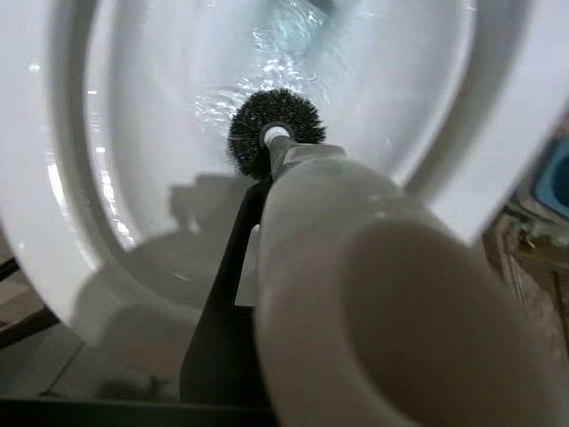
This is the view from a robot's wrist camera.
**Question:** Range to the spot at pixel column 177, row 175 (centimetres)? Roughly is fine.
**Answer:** 34

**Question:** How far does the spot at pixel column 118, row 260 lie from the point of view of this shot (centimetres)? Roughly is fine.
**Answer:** 25

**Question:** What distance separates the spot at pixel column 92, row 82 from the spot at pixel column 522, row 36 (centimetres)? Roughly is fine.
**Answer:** 30

